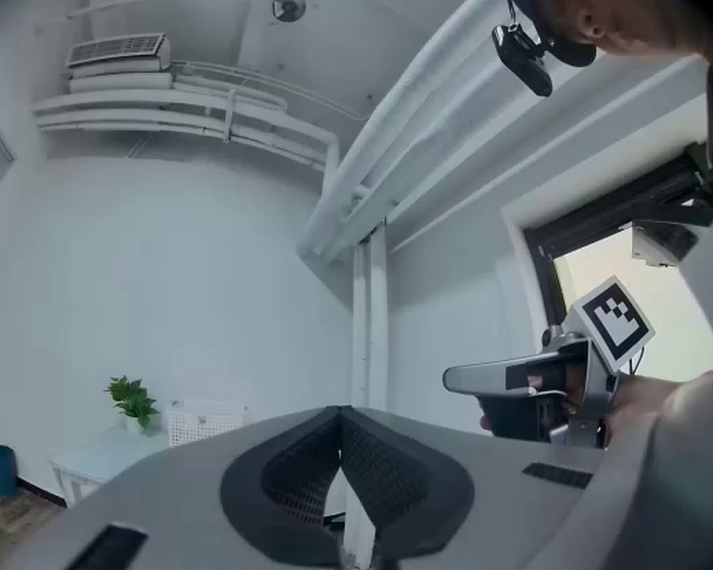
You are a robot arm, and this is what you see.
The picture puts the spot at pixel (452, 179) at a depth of 36.6 in.
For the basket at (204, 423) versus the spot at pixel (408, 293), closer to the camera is the basket at (204, 423).
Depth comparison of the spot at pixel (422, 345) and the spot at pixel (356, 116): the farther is the spot at pixel (356, 116).
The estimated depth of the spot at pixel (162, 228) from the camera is 41.2 in.
